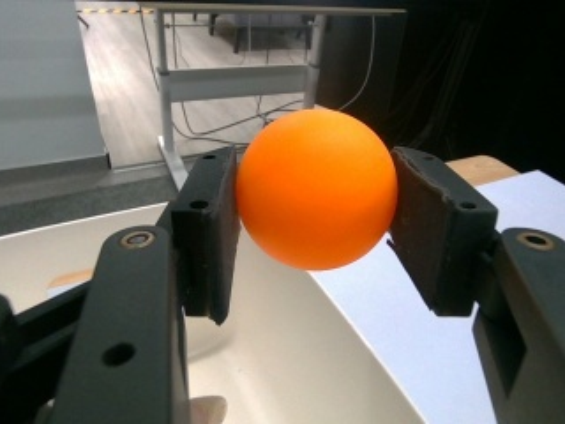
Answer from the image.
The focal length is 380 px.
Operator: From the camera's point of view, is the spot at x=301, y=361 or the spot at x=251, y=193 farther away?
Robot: The spot at x=301, y=361 is farther.
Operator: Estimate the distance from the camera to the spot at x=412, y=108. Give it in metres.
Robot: Somewhere near 1.84 meters.
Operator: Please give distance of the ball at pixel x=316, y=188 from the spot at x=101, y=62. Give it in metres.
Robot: Straight line: 3.40 meters.
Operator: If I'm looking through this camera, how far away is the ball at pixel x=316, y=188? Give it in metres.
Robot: I'd estimate 0.10 meters.
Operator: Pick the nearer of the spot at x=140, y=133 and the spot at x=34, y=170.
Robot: That's the spot at x=34, y=170.
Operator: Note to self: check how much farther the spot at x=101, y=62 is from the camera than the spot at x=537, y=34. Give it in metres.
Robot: Roughly 1.69 meters.
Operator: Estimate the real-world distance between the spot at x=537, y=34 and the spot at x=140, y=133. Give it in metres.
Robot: They're about 1.84 meters apart.
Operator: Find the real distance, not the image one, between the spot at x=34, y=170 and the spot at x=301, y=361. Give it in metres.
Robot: Roughly 1.77 meters in a straight line.
